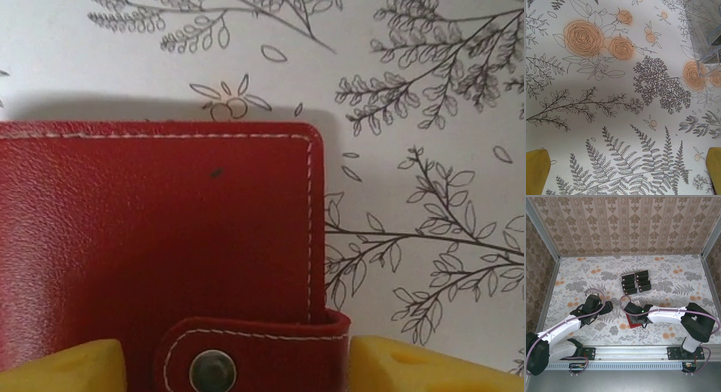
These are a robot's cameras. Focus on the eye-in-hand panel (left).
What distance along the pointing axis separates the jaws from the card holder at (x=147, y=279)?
Looks like 0.9 centimetres.
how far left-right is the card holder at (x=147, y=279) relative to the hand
Estimate: 1.9 centimetres to the left.
